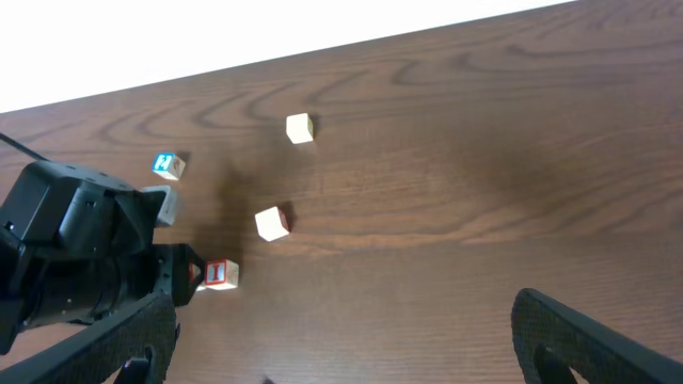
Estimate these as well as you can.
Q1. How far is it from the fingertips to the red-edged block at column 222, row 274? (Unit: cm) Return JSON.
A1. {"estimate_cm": 35.7}

